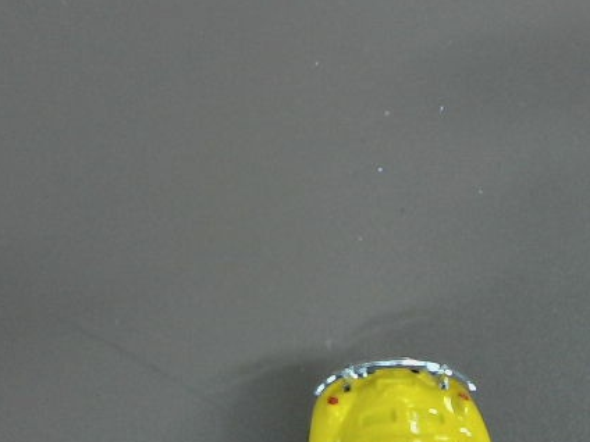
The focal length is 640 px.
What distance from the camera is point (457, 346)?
8.02 inches

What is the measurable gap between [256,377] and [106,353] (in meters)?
0.047

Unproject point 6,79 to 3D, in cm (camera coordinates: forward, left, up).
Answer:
(23.1, 10.1, 5.0)

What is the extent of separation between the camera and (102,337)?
0.209m

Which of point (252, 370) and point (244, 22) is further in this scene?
point (244, 22)

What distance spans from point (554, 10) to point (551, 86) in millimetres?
32

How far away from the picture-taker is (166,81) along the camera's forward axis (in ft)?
0.749

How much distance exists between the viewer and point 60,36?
0.767ft

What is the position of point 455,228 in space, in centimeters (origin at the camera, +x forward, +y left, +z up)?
(21.2, -5.4, -0.3)

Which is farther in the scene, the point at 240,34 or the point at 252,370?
the point at 240,34

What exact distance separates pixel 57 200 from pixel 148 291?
4.4 centimetres

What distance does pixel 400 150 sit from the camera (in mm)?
219

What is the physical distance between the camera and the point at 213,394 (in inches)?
8.04

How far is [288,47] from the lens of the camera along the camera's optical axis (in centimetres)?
22.9

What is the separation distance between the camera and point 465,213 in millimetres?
213

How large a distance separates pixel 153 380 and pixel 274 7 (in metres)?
0.135

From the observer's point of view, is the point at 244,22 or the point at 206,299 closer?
the point at 206,299

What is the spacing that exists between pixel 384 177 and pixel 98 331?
0.105 metres

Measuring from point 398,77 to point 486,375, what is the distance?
106mm

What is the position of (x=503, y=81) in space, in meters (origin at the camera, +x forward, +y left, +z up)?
(0.223, -0.075, 0.050)

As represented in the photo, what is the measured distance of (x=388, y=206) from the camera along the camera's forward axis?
8.45 inches
